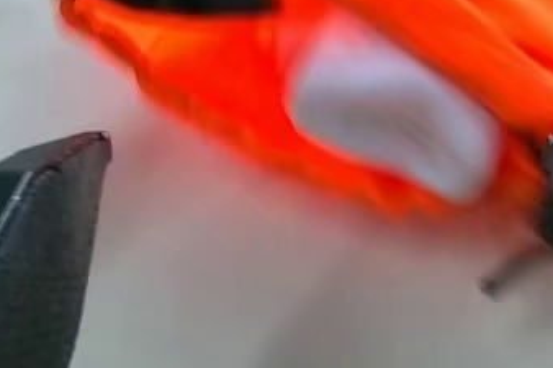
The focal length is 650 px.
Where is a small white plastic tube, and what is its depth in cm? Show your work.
Position in the image: (388, 115)
Edge pixels: (299, 59), (492, 179)
Span in the image = √((492 - 299)² + (179 - 59)²) = 227 px
Real span ≈ 4.4 cm
Depth = focal length × real span / span in the image = 650 × 4.4 / 227 = 12.6 cm
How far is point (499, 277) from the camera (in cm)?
14.1
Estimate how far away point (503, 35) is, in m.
0.11
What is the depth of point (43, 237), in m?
0.07
